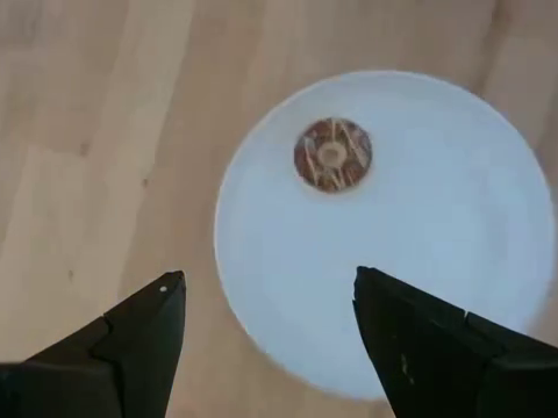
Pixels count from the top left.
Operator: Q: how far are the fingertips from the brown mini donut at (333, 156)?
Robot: 15.3 cm.
